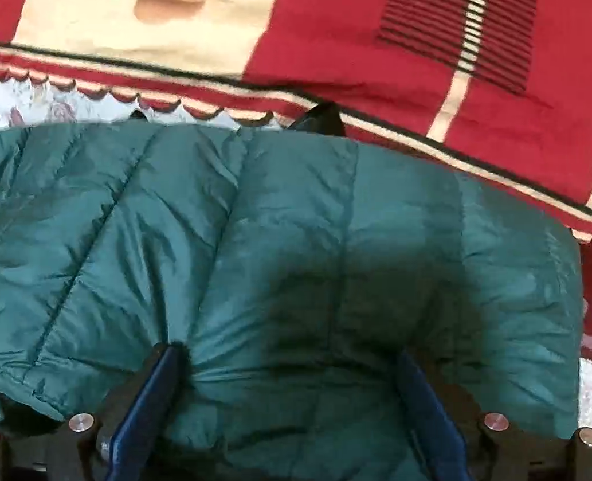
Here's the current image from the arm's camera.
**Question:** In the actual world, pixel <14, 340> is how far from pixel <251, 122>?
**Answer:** approximately 208mm

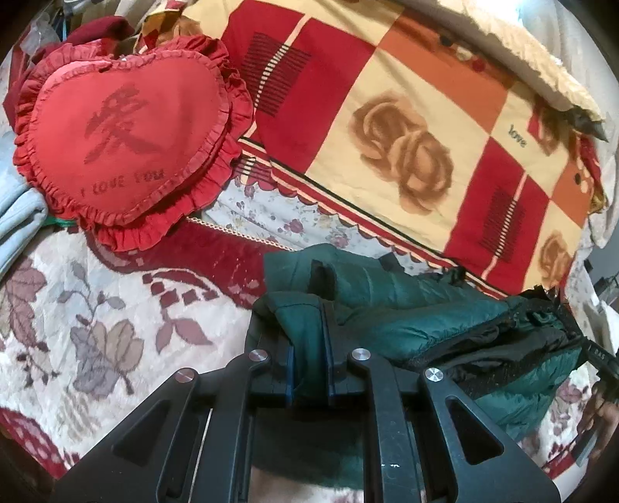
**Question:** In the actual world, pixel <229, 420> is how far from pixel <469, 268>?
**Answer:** approximately 482mm

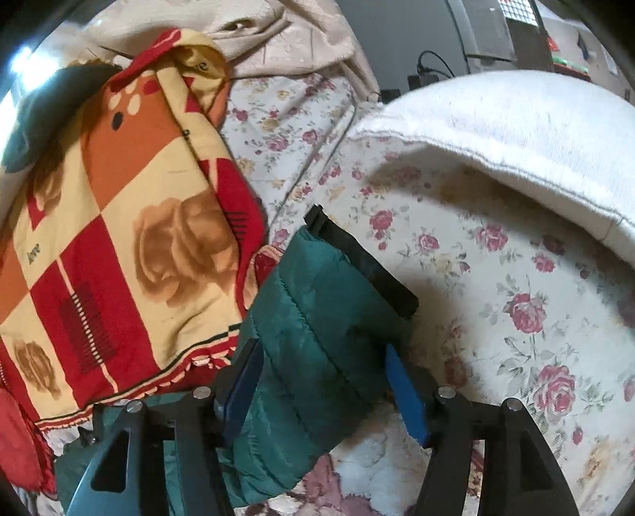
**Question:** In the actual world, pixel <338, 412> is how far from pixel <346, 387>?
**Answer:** approximately 18mm

